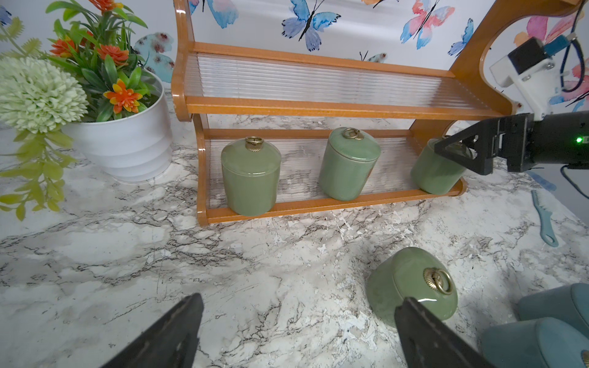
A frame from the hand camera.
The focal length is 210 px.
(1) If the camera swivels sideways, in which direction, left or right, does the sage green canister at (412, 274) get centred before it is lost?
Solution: Right
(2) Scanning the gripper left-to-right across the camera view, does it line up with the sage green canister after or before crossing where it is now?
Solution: After
